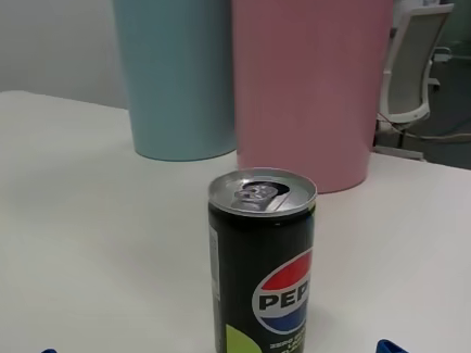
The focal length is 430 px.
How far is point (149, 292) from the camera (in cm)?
30.5
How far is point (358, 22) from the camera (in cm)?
35.9
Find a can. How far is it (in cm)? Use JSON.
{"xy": [262, 237], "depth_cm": 18.7}
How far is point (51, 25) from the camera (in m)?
1.555
